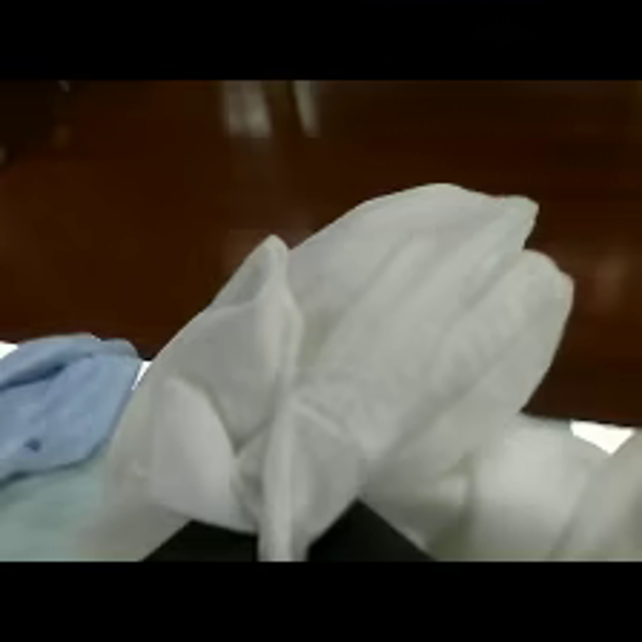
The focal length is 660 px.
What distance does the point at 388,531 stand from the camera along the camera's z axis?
0.146 meters
